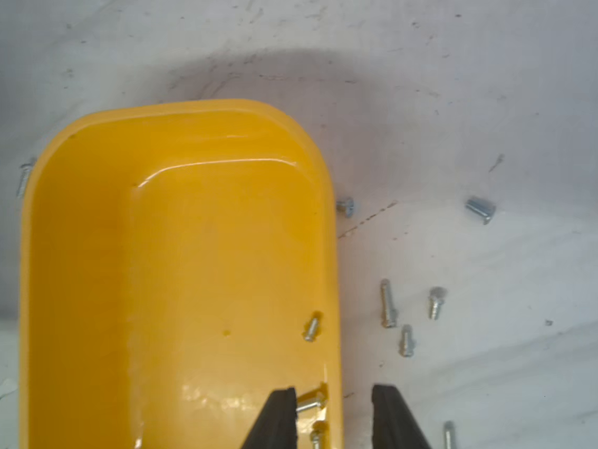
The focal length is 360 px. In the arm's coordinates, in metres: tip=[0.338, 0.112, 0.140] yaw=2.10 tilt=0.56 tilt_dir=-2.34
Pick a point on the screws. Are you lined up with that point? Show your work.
Screws: at (311, 328)
Going straight down, the gripper lands at: (367, 311)
Offset right in the image ≈ -0.034 m
Offset up in the image ≈ -0.011 m
Image right, in the arm's axes = (cos(yaw), sin(yaw)) = (cos(2.10), sin(2.10)) = (-0.505, 0.863)
Image up, in the arm's axes = (-sin(yaw), cos(yaw)) = (-0.863, -0.505)
Move = offset right · image right + offset up · image up = -0.034 · (-0.505, 0.863) + (-0.011) · (-0.863, -0.505) = (0.027, -0.024) m
New position = tip + move = (0.338, 0.112) + (0.027, -0.024) = (0.365, 0.088) m
Distance to move = √(0.027² + (-0.024)²) = 0.036 m
Lined up (within 0.02 m)? 0.036 ≥ 0.02, so no
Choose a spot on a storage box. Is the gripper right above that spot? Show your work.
Storage box: at (186, 252)
Going straight down, the gripper lands at: (367, 311)
Offset right in the image ≈ -0.122 m
Offset up in the image ≈ 0.032 m
Image right, in the arm's axes = (cos(yaw), sin(yaw)) = (cos(2.10), sin(2.10)) = (-0.505, 0.863)
Image up, in the arm's axes = (-sin(yaw), cos(yaw)) = (-0.863, -0.505)
Move = offset right · image right + offset up · image up = -0.122 · (-0.505, 0.863) + 0.032 · (-0.863, -0.505) = (0.034, -0.121) m
New position = tip + move = (0.338, 0.112) + (0.034, -0.121) = (0.372, -0.009) m
Distance to move = √(0.034² + (-0.121)²) = 0.126 m
Lined up (within 0.02 m)? 0.126 ≥ 0.02, so no
